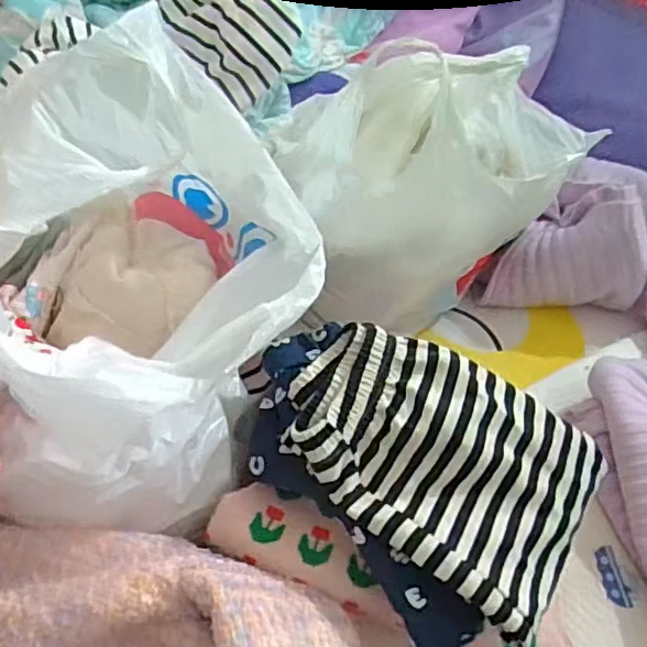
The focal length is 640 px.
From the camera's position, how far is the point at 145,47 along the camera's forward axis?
0.49 meters

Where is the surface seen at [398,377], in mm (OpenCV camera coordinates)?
(57, 41, 484)

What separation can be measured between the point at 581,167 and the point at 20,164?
26.23 inches

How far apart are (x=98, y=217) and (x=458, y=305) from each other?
402mm

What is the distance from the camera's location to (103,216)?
24.92 inches

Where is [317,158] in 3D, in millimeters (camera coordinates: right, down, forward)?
(-5, -146, 572)

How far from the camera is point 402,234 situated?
0.58m

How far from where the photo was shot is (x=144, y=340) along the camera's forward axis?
18.95 inches

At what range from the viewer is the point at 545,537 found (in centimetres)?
45.8

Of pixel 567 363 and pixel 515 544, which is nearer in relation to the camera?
pixel 515 544

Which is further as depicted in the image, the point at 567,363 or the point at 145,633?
the point at 567,363

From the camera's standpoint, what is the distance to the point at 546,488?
468 millimetres

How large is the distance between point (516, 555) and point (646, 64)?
2.286ft

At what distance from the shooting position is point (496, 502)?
45.8 cm

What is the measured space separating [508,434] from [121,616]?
289mm

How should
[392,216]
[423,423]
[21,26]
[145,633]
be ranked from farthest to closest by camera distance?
[21,26]
[392,216]
[423,423]
[145,633]

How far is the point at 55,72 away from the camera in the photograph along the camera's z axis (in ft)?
1.77

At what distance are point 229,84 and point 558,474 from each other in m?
0.51

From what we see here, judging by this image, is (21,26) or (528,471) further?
(21,26)

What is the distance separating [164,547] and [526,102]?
0.51 metres

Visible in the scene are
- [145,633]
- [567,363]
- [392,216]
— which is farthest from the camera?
[567,363]

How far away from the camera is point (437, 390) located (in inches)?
18.85

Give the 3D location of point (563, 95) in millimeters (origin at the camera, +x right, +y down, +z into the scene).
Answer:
(335, -318, 896)
